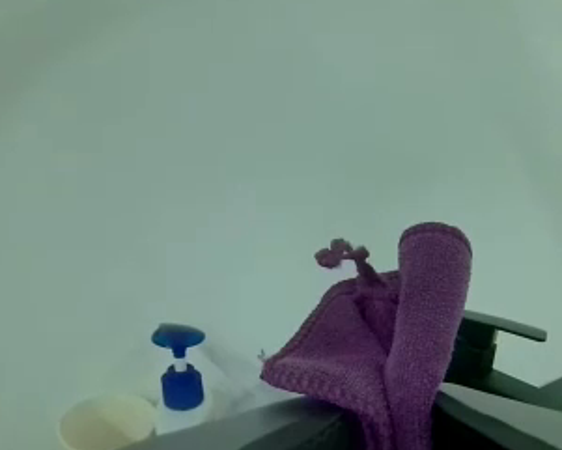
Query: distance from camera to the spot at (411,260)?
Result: 3.5 inches
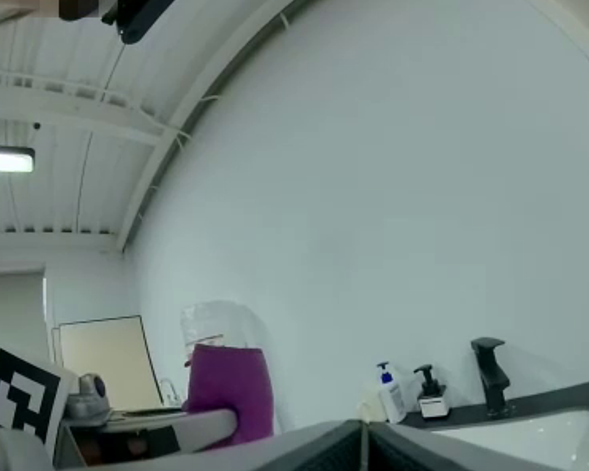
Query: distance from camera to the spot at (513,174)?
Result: 17.9 inches
